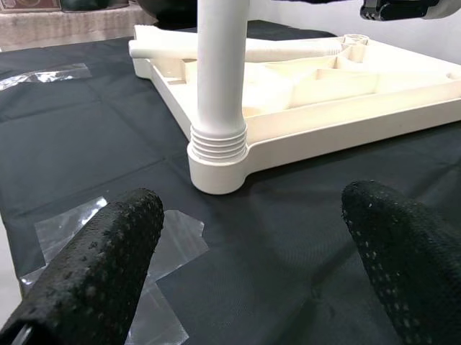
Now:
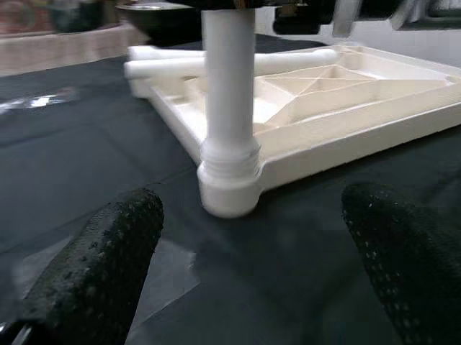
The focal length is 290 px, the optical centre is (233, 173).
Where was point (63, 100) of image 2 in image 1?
[68, 76]
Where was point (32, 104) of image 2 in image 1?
[37, 78]
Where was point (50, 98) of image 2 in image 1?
[54, 73]
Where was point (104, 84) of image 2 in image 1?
[108, 63]
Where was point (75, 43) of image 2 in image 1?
[81, 22]
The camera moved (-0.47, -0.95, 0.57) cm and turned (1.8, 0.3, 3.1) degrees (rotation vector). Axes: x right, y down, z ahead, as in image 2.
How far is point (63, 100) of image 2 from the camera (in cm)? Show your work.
Same point in image 1: (68, 76)
Lens distortion: small
Corrected for the turn = (68, 76) rotated by (-1.8, -0.3, -3.1) degrees = (63, 95)
Disparity in y = 95 − 100 = -5 px, too small to triangulate
Estimated depth ≈ 43.5 cm
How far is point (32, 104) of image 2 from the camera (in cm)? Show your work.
Same point in image 1: (37, 78)
Lens distortion: small
Corrected for the turn = (37, 78) rotated by (-1.8, -0.3, -3.1) degrees = (32, 98)
Disparity in y = 98 − 104 = -6 px, too small to triangulate
Estimated depth ≈ 42.3 cm
